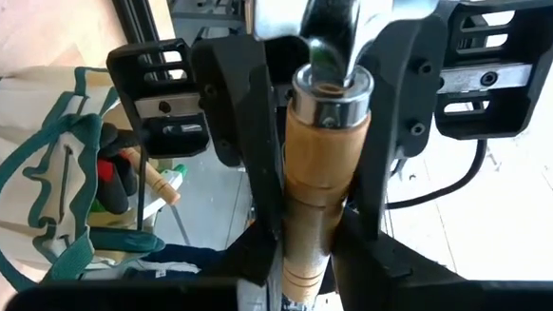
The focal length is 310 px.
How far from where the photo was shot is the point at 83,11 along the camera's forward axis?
1.356 ft

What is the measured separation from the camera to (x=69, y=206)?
24.7 centimetres

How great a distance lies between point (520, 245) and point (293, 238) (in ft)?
11.700

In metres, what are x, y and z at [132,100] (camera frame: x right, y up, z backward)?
(-0.073, 0.028, -0.155)

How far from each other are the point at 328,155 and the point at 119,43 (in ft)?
1.775

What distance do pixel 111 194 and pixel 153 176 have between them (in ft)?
0.163

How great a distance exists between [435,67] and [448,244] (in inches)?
148.59

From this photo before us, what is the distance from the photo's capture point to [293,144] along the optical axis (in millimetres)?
73

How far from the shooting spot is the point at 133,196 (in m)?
0.312

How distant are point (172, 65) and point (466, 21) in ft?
0.432

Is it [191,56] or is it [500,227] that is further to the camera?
[500,227]

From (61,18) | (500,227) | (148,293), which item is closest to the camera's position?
(148,293)

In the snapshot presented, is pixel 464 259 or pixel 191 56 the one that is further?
pixel 464 259

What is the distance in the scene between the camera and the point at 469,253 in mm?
3082

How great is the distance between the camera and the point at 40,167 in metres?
0.245

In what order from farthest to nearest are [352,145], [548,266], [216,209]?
[216,209], [548,266], [352,145]

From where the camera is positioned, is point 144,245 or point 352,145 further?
point 144,245

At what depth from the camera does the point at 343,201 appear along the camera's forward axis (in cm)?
8.3

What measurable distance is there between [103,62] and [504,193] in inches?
143.30

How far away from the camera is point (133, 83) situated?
0.152m

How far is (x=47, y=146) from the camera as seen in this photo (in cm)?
24.3

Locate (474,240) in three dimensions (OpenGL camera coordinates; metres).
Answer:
(2.022, -0.864, -3.087)

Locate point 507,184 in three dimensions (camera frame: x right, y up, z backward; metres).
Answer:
(2.300, -0.284, -3.020)
